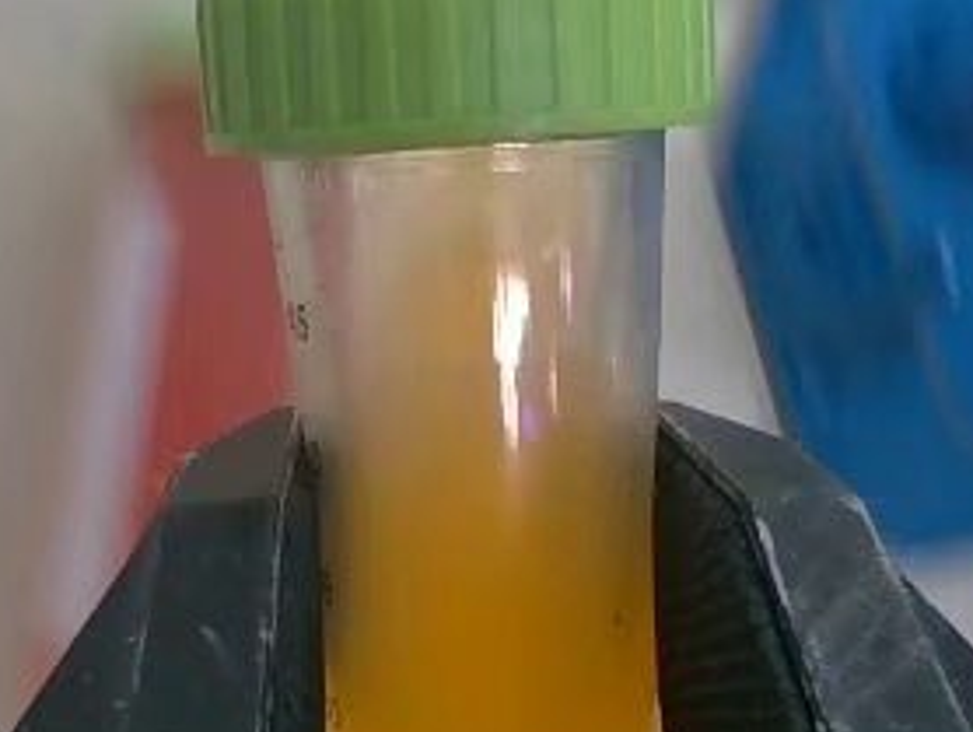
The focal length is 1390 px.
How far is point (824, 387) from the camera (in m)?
0.182
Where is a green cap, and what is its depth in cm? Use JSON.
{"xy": [512, 33], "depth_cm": 7.7}
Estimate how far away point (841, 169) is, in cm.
16.8
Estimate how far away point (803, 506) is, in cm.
8.0
